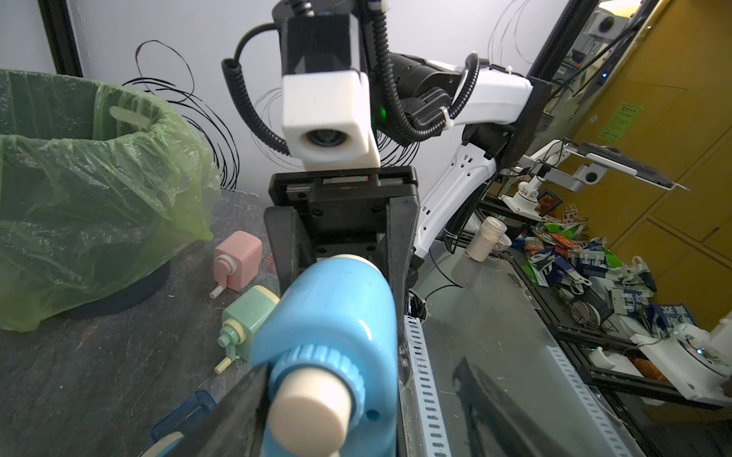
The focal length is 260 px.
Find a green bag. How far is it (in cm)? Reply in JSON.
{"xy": [110, 194], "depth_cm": 24.8}
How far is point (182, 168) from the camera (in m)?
0.31
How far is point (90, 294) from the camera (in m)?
0.28
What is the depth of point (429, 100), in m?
0.23
